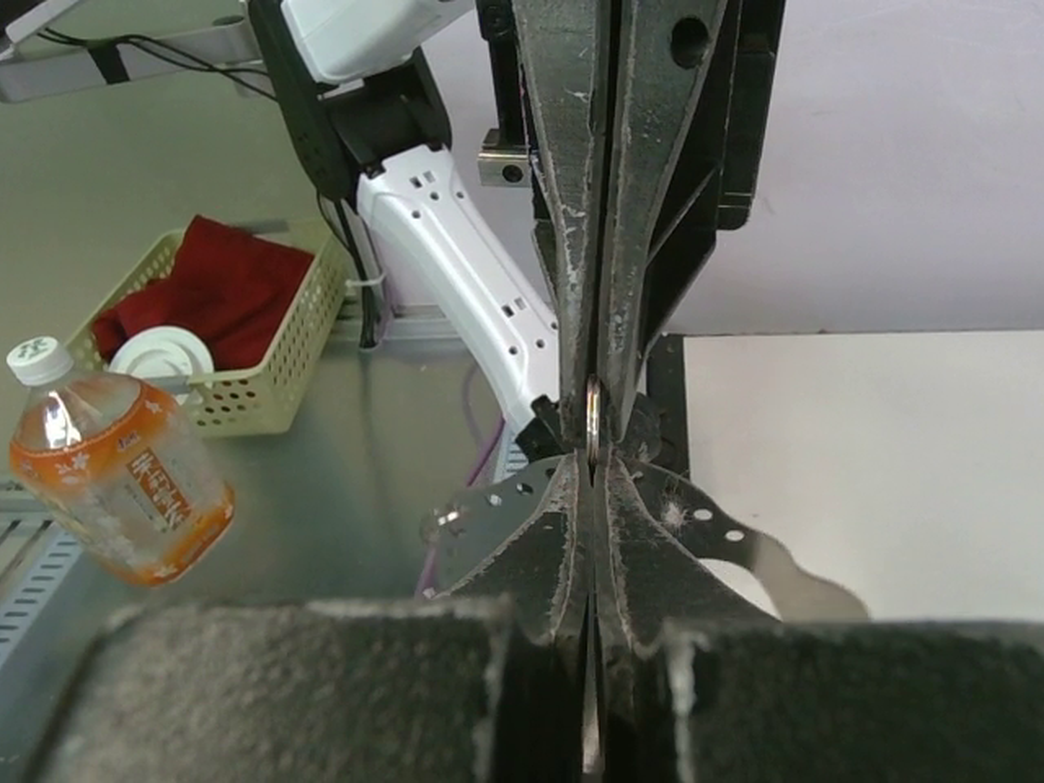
Along whichever side is longest, how long is the orange bottle?
=> approx. 194 mm
Of the two, the pale basket and the orange bottle, which one is farther back?
=> the pale basket
